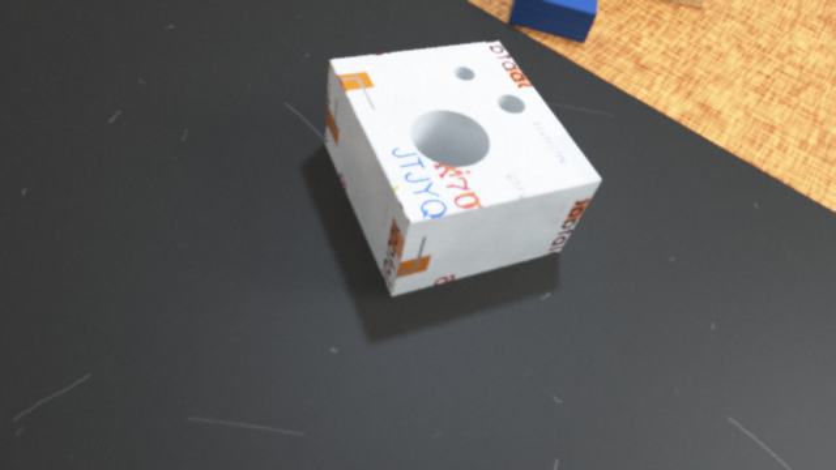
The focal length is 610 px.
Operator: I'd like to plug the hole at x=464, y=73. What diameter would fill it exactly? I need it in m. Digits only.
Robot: 0.010
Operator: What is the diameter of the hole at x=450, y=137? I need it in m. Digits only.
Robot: 0.031
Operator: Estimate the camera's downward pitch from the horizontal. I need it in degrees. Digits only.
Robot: 51
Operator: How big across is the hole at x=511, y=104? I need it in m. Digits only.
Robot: 0.012
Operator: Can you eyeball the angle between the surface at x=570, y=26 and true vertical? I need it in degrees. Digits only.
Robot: 0
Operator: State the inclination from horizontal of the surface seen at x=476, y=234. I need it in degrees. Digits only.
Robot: 90
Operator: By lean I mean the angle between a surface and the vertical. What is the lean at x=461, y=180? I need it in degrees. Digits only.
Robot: 90
